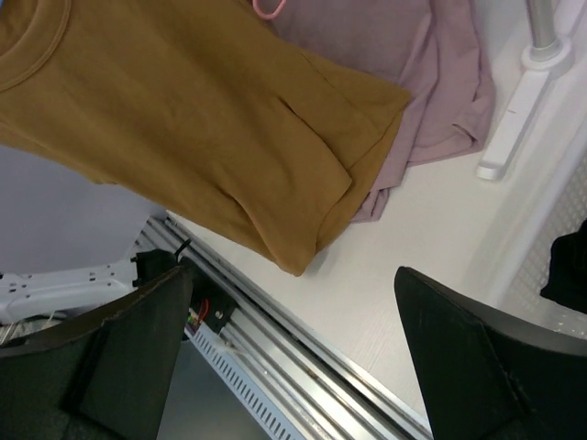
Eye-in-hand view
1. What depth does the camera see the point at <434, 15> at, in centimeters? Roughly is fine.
~49 cm
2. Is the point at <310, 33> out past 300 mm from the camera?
yes
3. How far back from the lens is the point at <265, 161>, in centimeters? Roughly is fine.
~48 cm
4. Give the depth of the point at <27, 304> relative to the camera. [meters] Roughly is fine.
~0.52 m
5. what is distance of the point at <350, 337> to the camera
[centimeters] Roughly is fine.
~52 cm
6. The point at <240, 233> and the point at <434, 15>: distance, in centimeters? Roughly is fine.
~40 cm
